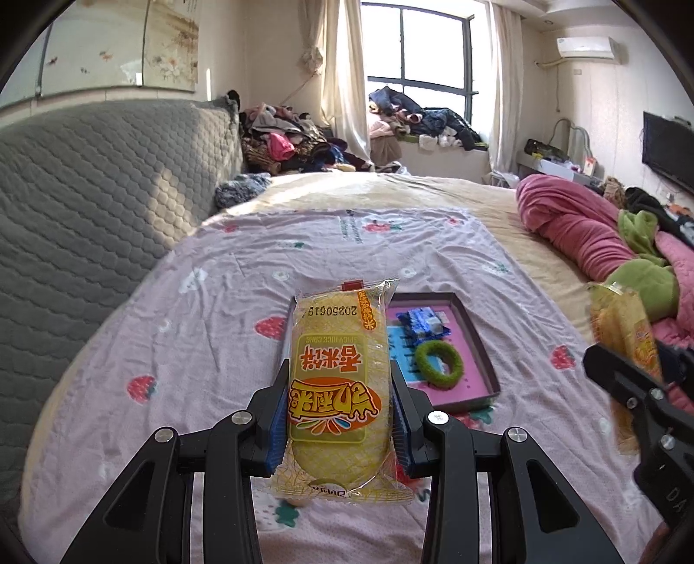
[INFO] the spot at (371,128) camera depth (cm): 219
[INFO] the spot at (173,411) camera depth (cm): 30
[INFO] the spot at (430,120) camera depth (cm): 229
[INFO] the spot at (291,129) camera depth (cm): 160
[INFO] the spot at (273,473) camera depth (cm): 7
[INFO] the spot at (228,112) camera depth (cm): 126
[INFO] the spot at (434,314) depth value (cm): 43
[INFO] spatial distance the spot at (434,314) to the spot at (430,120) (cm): 278
